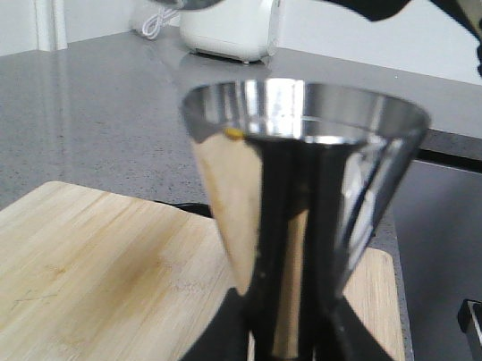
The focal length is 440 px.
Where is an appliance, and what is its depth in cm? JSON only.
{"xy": [233, 29], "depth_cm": 94.9}
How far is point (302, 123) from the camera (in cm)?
13.0
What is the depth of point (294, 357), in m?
0.089
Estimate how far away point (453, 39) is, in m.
1.224
